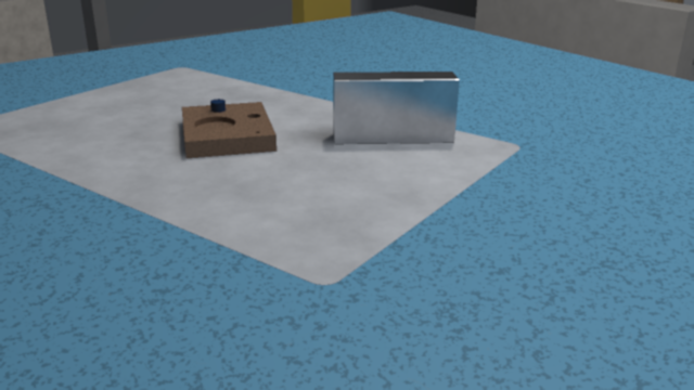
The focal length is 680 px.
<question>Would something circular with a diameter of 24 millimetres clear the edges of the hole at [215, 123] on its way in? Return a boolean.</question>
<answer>True</answer>
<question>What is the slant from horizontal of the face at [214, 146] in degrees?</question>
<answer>90 degrees</answer>
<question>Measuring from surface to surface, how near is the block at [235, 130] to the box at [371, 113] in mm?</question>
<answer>71 millimetres</answer>
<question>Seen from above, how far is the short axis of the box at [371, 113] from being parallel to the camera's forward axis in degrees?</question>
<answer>3 degrees</answer>
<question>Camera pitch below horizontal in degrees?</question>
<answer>25 degrees</answer>
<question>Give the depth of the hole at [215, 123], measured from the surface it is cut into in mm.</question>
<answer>7 millimetres</answer>
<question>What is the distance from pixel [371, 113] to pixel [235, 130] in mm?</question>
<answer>163 millimetres</answer>
